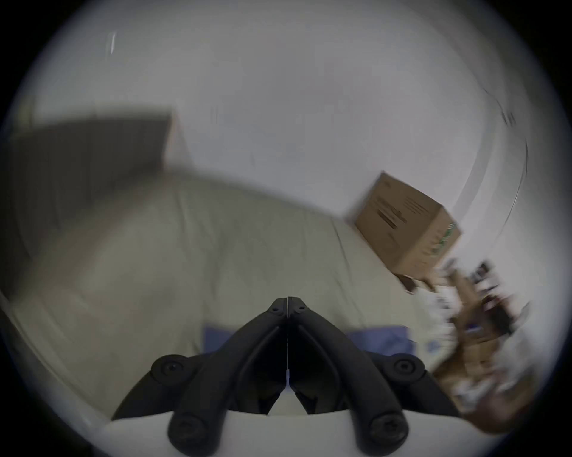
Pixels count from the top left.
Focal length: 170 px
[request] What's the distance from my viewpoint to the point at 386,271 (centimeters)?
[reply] 83.2
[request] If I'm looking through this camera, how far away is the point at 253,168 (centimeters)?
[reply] 102.2
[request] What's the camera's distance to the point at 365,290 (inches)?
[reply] 23.4
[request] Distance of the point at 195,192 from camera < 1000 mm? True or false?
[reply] true
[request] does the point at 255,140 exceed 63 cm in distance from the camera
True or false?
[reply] true
